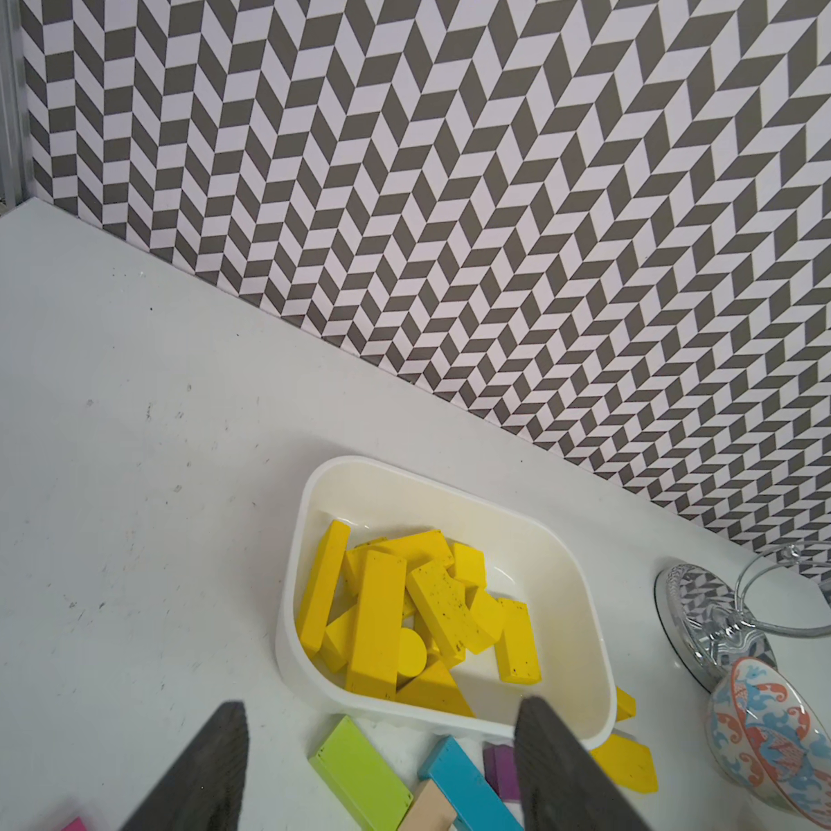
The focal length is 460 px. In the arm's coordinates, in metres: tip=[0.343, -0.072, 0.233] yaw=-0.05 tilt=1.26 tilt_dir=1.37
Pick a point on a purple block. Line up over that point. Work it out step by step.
Purple block: at (501, 771)
Where the gripper would land: (178, 830)
Gap right in the picture: about 0.204 m
Gap up in the picture: about 0.038 m
Picture right, in the arm's axes = (cos(yaw), sin(yaw)) = (cos(-0.05), sin(-0.05)) = (0.999, -0.050)
Picture up, in the arm's axes = (-sin(yaw), cos(yaw)) = (0.050, 0.999)
Move = gap right * picture right + gap up * picture up = 0.204 * (0.999, -0.050) + 0.038 * (0.050, 0.999) = (0.206, 0.028) m
Target = tip + move = (0.343, -0.072) + (0.206, 0.028) = (0.549, -0.044) m
Length of the move = sqrt(0.206^2 + 0.028^2) = 0.208 m
Lined up already (within 0.02 m)? 0.208 >= 0.02, so no
